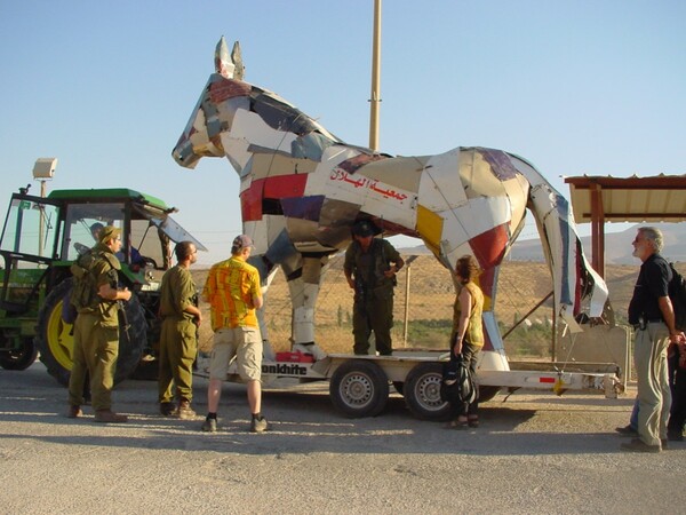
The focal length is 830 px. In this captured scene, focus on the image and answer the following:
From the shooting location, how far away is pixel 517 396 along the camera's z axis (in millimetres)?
9766

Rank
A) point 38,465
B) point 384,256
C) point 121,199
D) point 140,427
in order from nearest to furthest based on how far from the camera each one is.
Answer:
point 38,465
point 140,427
point 384,256
point 121,199

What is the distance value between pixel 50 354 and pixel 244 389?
231 centimetres

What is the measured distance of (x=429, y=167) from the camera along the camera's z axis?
807 centimetres

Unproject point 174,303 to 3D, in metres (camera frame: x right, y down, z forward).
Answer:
(-1.61, 0.44, 7.87)

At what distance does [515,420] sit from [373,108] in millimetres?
6465

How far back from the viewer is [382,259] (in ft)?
28.2

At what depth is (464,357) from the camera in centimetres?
724

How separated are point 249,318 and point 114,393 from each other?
3.18m

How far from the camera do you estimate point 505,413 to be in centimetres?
831

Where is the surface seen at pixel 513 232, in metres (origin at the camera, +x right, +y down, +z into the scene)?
(1.66, -0.24, 8.04)

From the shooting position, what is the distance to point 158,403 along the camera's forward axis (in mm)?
8688

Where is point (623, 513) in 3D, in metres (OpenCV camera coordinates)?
(1.61, 1.47, 4.74)

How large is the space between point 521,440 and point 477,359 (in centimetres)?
94

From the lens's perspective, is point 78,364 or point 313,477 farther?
point 78,364

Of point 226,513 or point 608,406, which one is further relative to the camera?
point 608,406

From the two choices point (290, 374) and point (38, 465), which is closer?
point (38, 465)

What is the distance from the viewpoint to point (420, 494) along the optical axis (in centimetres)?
507

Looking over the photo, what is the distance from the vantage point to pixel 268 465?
5793 millimetres

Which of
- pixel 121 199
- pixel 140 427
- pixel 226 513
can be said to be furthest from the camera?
pixel 121 199

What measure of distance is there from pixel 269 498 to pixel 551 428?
3.40 metres

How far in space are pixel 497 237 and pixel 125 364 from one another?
4.22 m

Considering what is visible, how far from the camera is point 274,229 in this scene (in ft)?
29.5
